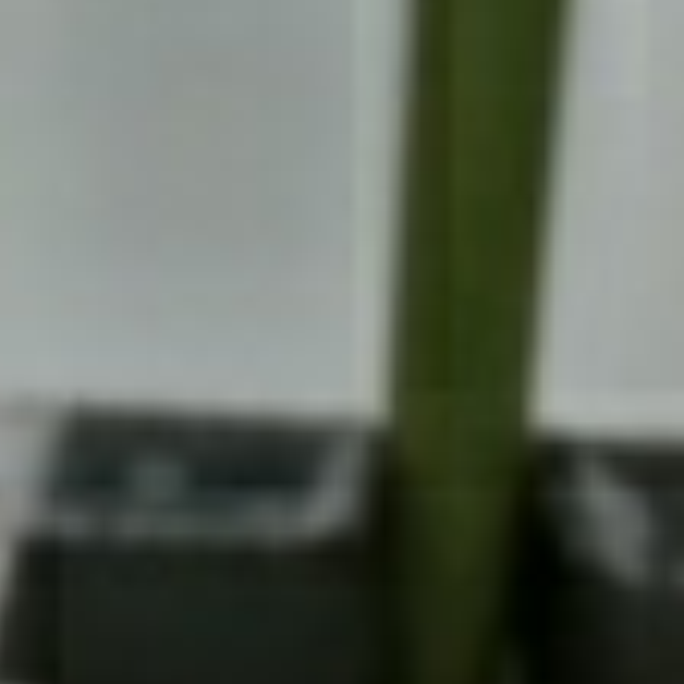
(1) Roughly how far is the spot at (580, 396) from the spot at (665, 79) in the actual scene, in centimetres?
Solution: Straight line: 5.2 cm.
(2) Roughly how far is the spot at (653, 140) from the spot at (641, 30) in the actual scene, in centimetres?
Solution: Straight line: 1.7 cm.
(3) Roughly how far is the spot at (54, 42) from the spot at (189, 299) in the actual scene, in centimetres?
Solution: Straight line: 4.4 cm.
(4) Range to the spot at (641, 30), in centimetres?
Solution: Close to 27.0 cm.
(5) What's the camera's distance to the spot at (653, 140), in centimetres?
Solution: It's 27.6 cm away.
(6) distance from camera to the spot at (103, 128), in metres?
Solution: Close to 0.275 m.
